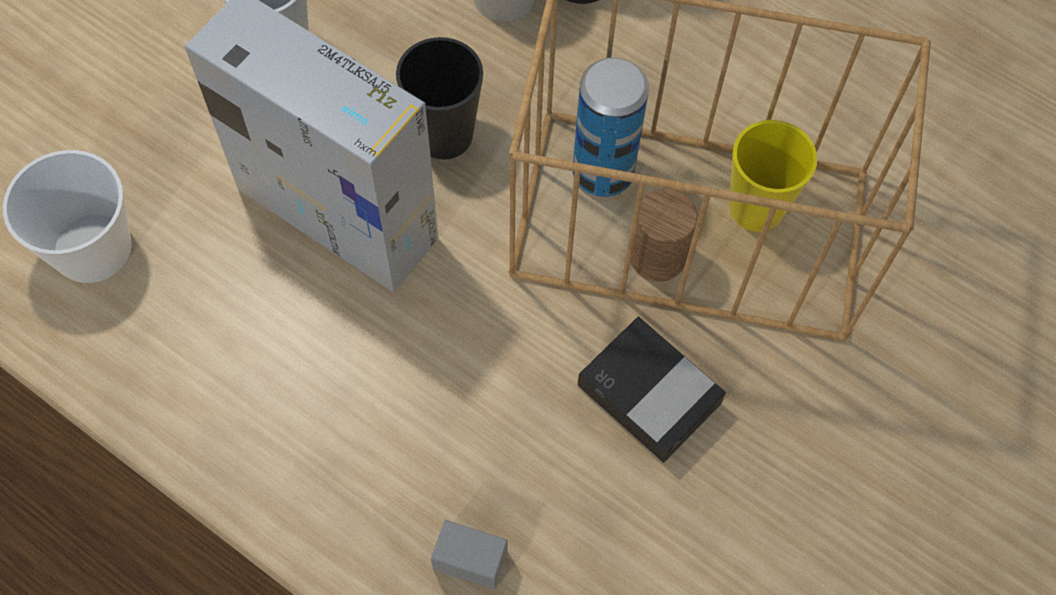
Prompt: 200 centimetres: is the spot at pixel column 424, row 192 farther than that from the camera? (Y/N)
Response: N

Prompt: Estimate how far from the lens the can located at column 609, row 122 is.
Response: 100.6 centimetres

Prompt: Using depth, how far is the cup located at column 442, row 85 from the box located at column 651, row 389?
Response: 31.7 centimetres

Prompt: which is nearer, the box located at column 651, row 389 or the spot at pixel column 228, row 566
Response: the box located at column 651, row 389

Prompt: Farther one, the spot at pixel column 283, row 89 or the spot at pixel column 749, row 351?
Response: the spot at pixel column 749, row 351

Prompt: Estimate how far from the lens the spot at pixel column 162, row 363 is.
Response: 104.7 centimetres

